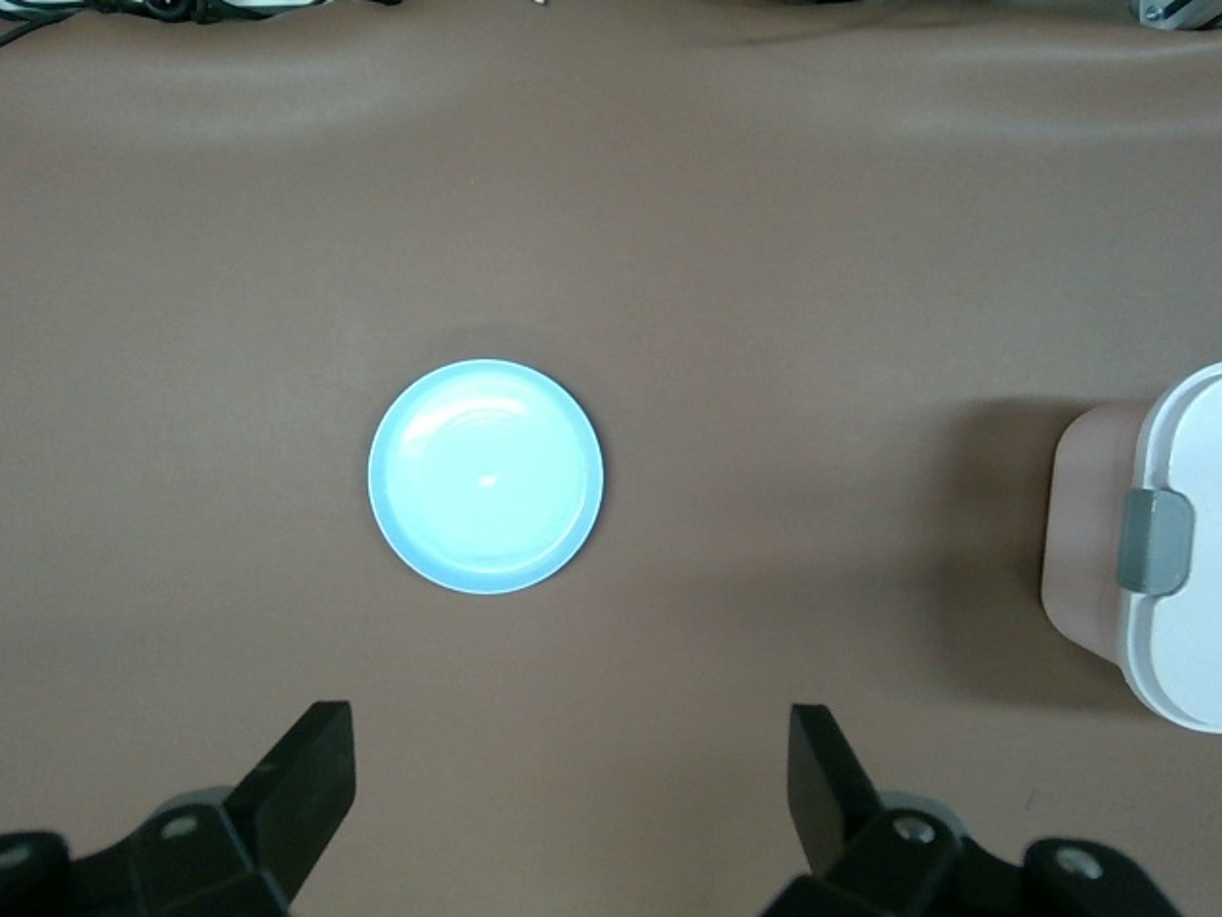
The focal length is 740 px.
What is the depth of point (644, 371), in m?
0.60
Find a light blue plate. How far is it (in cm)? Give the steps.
Position in the image: (485, 457)
Endpoints: (369, 476), (602, 476)
Size in pixels = 602 − 369 = 233 px
Real size ≈ 18.4 cm
Distance = focal length × real size ÷ size in pixels = 740 × 18.4 ÷ 233 = 58.4 cm
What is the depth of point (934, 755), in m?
0.61
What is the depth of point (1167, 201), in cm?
60.1
